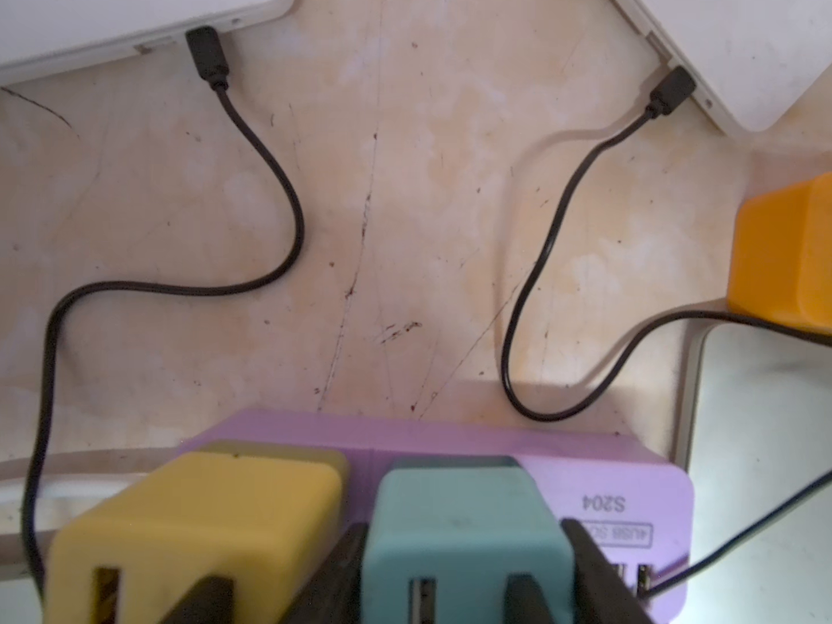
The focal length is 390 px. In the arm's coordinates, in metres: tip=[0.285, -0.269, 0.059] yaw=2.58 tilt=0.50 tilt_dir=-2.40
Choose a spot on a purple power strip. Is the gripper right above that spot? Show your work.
Purple power strip: pixel (592, 490)
Going straight down, the gripper lands at: (461, 542)
Gap right in the picture ≈ 0.044 m
Gap up in the picture ≈ 0.002 m
Picture right, in the arm's axes = (cos(yaw), sin(yaw)) = (cos(2.58), sin(2.58)) = (-0.846, 0.533)
Picture up, in the arm's axes = (-sin(yaw), cos(yaw)) = (-0.533, -0.846)
Move = gap right * picture right + gap up * picture up = 0.044 * (-0.846, 0.533) + 0.002 * (-0.533, -0.846) = (-0.038, 0.022) m
Target = tip + move = (0.285, -0.269) + (-0.038, 0.022) = (0.247, -0.247) m
Distance to move = sqrt((-0.038)^2 + 0.022^2) = 0.044 m
Lined up (within 0.02 m)? 0.044 >= 0.02, so no
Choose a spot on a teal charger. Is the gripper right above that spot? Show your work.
Teal charger: pixel (460, 502)
Going straight down, the gripper lands at: (461, 542)
Gap right in the picture ≈ -0.002 m
Gap up in the picture ≈ 0.012 m
Picture right, in the arm's axes = (cos(yaw), sin(yaw)) = (cos(2.58), sin(2.58)) = (-0.846, 0.533)
Picture up, in the arm's axes = (-sin(yaw), cos(yaw)) = (-0.533, -0.846)
Move = gap right * picture right + gap up * picture up = -0.002 * (-0.846, 0.533) + 0.012 * (-0.533, -0.846) = (-0.005, -0.011) m
Target = tip + move = (0.285, -0.269) + (-0.005, -0.011) = (0.280, -0.280) m
Distance to move = sqrt((-0.005)^2 + (-0.011)^2) = 0.012 m
Lined up (within 0.02 m)? 0.012 < 0.02, so yes
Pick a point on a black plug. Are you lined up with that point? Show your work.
Black plug: pixel (207, 53)
Going straight down, the gripper lands at: (461, 542)
Gap right in the picture ≈ -0.076 m
Gap up in the picture ≈ 0.133 m
Picture right, in the arm's axes = (cos(yaw), sin(yaw)) = (cos(2.58), sin(2.58)) = (-0.846, 0.533)
Picture up, in the arm's axes = (-sin(yaw), cos(yaw)) = (-0.533, -0.846)
Move = gap right * picture right + gap up * picture up = -0.076 * (-0.846, 0.533) + 0.133 * (-0.533, -0.846) = (-0.007, -0.153) m
Target = tip + move = (0.285, -0.269) + (-0.007, -0.153) = (0.278, -0.422) m
Distance to move = sqrt((-0.007)^2 + (-0.153)^2) = 0.153 m
Lined up (within 0.02 m)? 0.153 >= 0.02, so no
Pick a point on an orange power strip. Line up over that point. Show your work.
Orange power strip: pixel (800, 264)
Going straight down, the gripper lands at: (461, 542)
Gap right in the picture ≈ 0.118 m
Gap up in the picture ≈ 0.068 m
Picture right, in the arm's axes = (cos(yaw), sin(yaw)) = (cos(2.58), sin(2.58)) = (-0.846, 0.533)
Picture up, in the arm's axes = (-sin(yaw), cos(yaw)) = (-0.533, -0.846)
Move = gap right * picture right + gap up * picture up = 0.118 * (-0.846, 0.533) + 0.068 * (-0.533, -0.846) = (-0.136, 0.005) m
Target = tip + move = (0.285, -0.269) + (-0.136, 0.005) = (0.149, -0.264) m
Distance to move = sqrt((-0.136)^2 + 0.005^2) = 0.136 m
Lined up already (within 0.02 m)? 0.136 >= 0.02, so no
